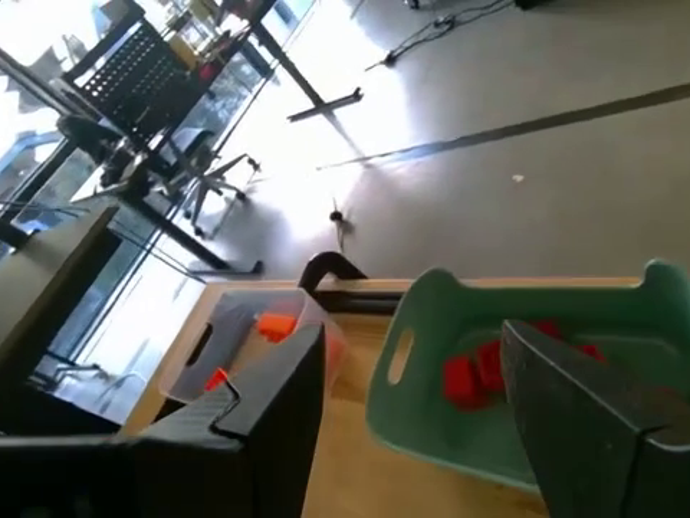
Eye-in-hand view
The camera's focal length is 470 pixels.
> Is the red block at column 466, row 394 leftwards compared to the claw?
No
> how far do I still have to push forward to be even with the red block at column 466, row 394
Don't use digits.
Eight inches
